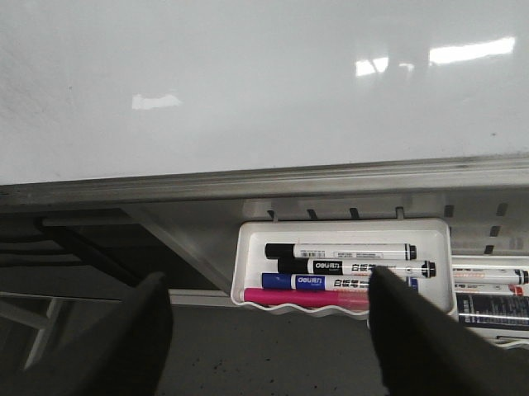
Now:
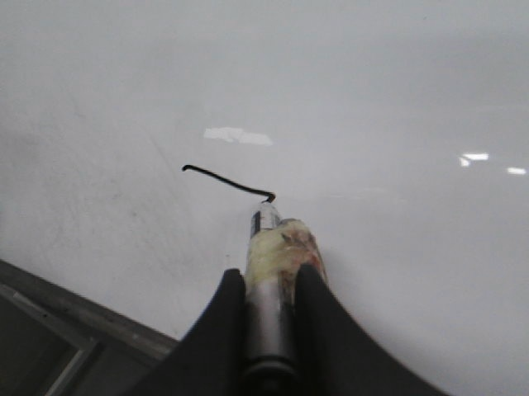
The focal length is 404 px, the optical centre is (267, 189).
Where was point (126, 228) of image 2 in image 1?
out of view
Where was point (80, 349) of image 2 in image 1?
[42, 326]
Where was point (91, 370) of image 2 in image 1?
[60, 342]
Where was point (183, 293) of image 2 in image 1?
[53, 135]
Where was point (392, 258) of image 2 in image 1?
[174, 28]
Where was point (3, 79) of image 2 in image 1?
out of view
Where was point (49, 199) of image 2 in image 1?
out of view
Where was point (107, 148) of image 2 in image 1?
out of view
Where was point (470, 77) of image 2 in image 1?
out of view
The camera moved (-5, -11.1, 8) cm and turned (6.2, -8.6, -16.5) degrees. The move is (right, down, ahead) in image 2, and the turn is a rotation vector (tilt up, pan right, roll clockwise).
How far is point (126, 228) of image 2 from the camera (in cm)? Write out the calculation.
In image 1: out of view, so can't triangulate
Depth ≈ 27.5 cm
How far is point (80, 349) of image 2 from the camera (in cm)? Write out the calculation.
In image 1: (42, 326)
Lens distortion: small
With the camera's turn undone = (42, 326) rotated by (-6.2, 8.6, 16.5) degrees = (76, 304)
Parallax in y = 304 - 349 = -45 px
Pixels from centre = 304 - 189 = 115 px
Depth = (focal length · move down - pixels from centre · move ahead) / parallax = (404 · (-11.1) - 115 · 8) / (-45) = (-4484.4 - 920) / (-45) = -5404.4 / (-45) = 120.1 cm
